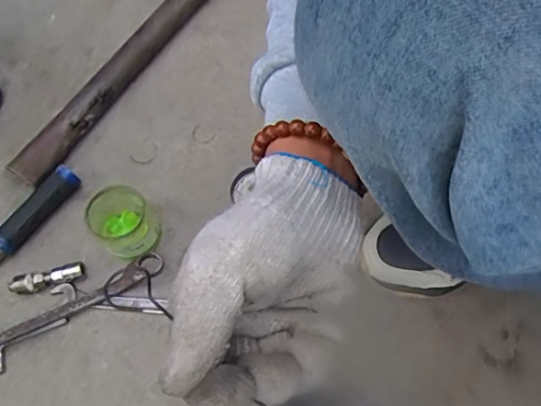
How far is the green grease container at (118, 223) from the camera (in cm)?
57.7
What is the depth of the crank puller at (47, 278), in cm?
57.5
